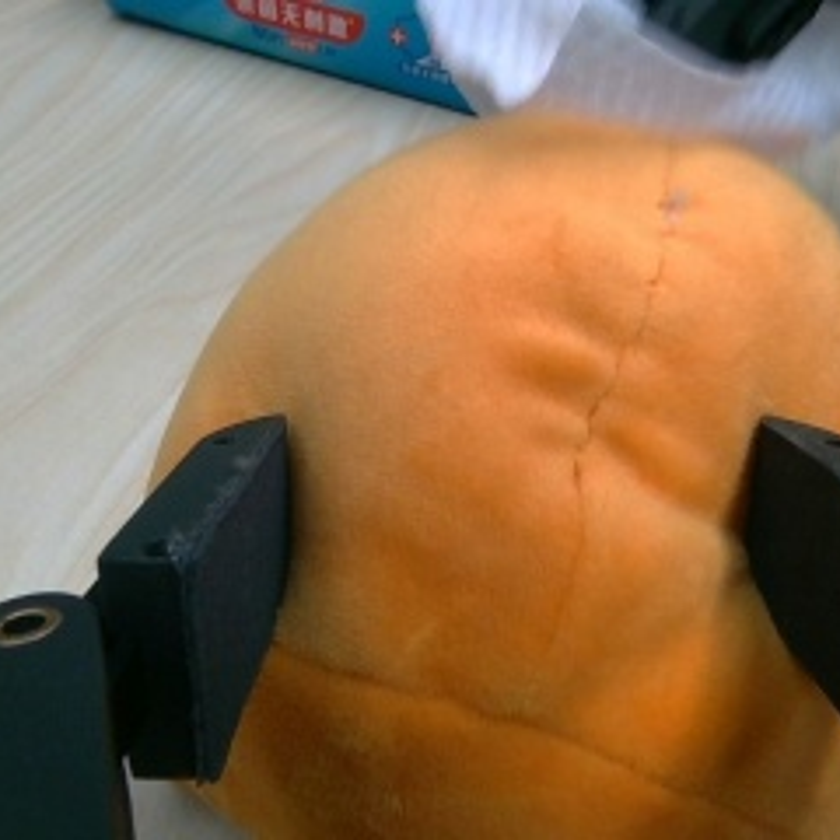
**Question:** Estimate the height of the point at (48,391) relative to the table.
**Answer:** Its height is 0 mm.

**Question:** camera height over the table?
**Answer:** The camera is at 153 mm.

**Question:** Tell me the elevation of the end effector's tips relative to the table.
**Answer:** The tips are 63 mm up.

